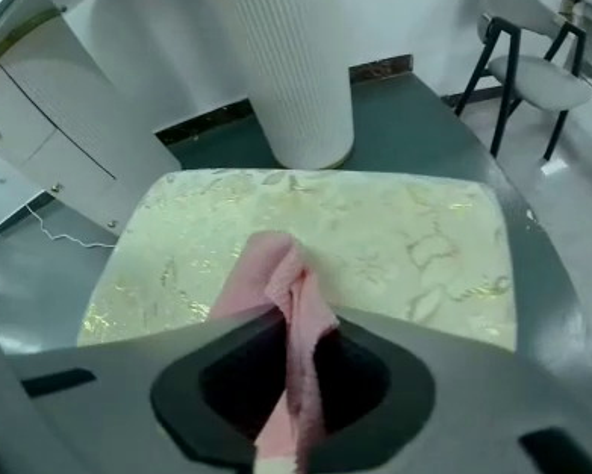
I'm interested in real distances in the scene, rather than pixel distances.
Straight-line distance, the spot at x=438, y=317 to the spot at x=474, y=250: 1.9 inches.
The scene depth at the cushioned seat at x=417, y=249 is 5.1 inches.
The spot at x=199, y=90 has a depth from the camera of 31.0 inches.
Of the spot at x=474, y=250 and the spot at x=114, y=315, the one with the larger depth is the spot at x=114, y=315.
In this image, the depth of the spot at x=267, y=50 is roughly 13.6 inches.
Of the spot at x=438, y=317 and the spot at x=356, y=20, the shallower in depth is the spot at x=438, y=317.
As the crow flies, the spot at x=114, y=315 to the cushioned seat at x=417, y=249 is 9.5 inches.
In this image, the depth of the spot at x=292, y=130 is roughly 21.5 inches.
